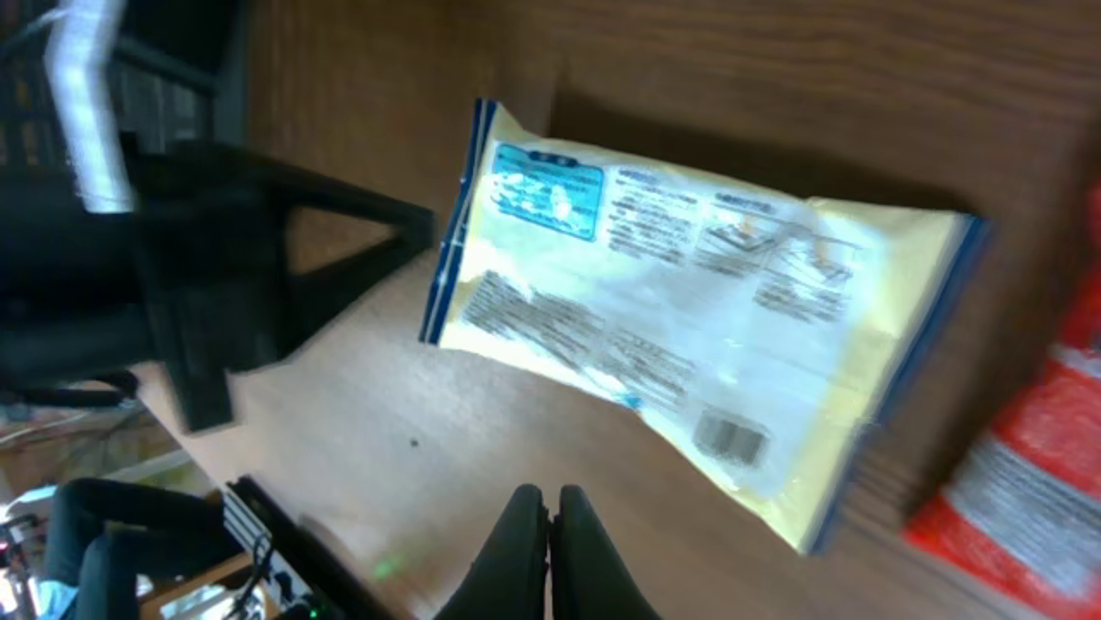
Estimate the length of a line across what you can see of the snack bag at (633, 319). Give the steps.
True span ~ 22.3 cm
Edges: (437, 270), (897, 386)
Span in pixels = sqrt((897 - 437)**2 + (386 - 270)**2) = 474 px
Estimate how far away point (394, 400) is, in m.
0.419
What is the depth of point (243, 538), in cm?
58.6
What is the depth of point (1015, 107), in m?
0.183
